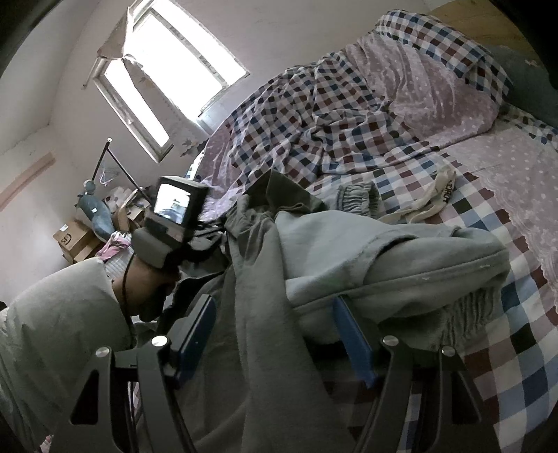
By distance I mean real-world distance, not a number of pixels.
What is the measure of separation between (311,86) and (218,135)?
427mm

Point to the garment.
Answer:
(348, 258)

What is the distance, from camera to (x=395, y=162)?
15.05 inches

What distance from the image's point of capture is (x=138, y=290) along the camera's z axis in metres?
0.246

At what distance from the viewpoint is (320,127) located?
1.765ft

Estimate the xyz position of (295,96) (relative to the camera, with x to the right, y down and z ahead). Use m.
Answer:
(0.069, -0.514, 0.629)

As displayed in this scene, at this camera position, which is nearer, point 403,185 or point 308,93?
point 403,185

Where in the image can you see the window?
(167, 70)

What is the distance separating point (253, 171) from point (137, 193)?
124.5 cm

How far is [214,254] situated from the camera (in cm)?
33.8

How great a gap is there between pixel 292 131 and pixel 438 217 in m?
0.563

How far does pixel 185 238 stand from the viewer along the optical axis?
0.862 ft

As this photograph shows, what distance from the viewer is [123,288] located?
237mm

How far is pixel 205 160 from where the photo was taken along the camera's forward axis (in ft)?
2.737

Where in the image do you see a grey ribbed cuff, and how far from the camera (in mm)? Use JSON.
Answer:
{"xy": [355, 199], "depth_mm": 307}

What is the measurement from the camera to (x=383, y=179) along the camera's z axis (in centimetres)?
37.2

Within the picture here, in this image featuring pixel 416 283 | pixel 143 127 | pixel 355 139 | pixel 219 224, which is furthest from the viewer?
pixel 143 127

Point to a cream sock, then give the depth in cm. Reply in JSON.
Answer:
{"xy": [432, 202], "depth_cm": 24.0}

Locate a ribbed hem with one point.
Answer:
(467,307)

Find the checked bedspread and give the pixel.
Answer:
(470, 348)

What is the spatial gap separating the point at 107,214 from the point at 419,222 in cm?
189.5

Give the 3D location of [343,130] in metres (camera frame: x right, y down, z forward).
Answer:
(0.184, -0.302, 0.506)

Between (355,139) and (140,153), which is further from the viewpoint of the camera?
(140,153)
